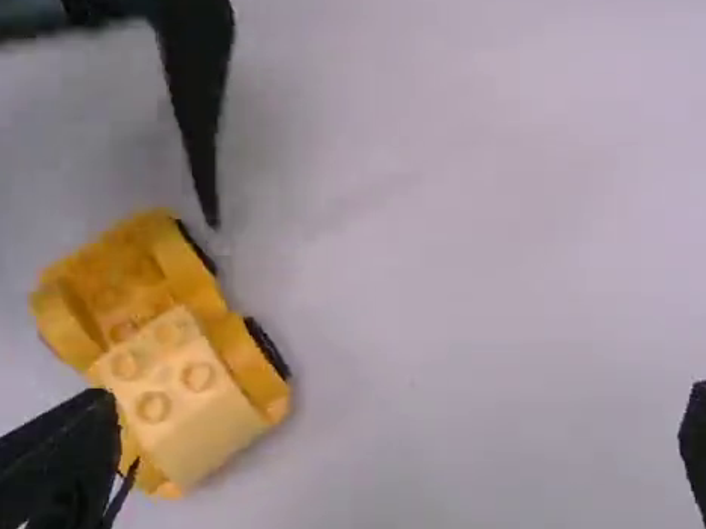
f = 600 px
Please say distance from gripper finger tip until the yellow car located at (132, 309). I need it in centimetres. Close to 15.1 centimetres.
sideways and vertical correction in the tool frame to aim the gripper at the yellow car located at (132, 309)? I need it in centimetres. The gripper should go 9.7 centimetres left and 5.4 centimetres down.
